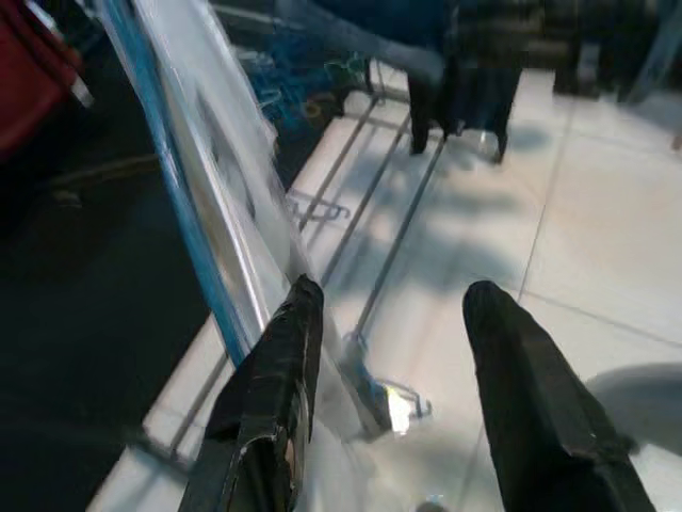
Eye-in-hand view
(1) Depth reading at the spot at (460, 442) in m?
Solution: 0.862
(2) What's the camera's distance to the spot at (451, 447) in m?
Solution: 0.857
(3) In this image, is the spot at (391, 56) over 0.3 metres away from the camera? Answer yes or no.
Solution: Yes
